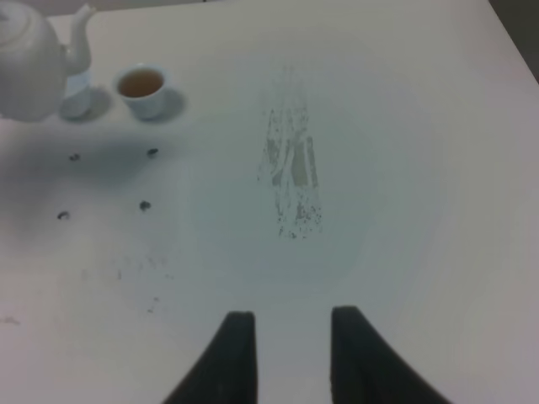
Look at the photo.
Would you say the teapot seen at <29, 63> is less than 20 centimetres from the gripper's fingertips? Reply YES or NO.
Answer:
NO.
